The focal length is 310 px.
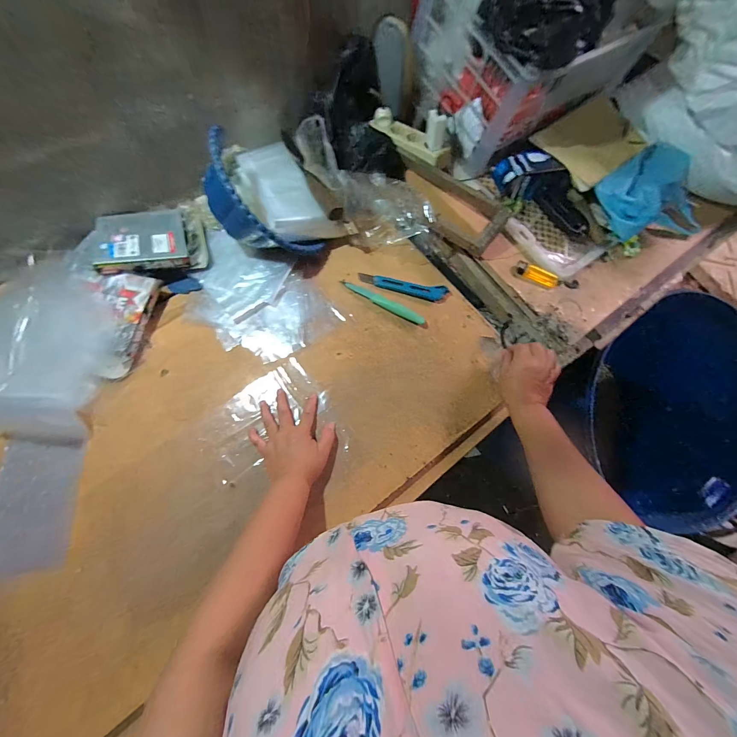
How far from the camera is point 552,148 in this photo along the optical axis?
649 mm

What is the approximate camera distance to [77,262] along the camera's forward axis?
0.531 meters

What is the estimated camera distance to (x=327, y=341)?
55.5 centimetres

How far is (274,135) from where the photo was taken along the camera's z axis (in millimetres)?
627

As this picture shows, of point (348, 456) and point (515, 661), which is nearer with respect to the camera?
point (515, 661)

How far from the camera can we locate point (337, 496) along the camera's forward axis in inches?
18.61

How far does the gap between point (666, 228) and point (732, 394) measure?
49.9cm

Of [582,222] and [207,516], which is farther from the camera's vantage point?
[582,222]

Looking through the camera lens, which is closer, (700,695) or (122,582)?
(700,695)

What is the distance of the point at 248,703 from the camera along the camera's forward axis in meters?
0.190

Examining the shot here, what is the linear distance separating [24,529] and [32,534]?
0.51 inches

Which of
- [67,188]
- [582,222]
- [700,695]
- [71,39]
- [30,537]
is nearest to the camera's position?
[700,695]

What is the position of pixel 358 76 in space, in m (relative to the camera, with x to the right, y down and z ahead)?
(-0.019, -0.571, 0.613)

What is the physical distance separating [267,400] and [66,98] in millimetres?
495

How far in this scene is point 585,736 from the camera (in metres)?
0.146

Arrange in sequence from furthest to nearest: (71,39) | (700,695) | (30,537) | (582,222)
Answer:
(582,222) > (30,537) > (71,39) > (700,695)

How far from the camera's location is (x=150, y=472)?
0.473 metres

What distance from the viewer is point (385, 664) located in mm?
192

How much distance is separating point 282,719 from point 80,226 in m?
0.750

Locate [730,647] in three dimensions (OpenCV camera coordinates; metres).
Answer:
(0.201, 0.155, 0.174)

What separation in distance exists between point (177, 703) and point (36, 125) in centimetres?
70.5

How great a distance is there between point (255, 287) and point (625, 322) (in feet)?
2.446

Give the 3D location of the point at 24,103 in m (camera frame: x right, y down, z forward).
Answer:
(-0.463, -0.356, 0.421)
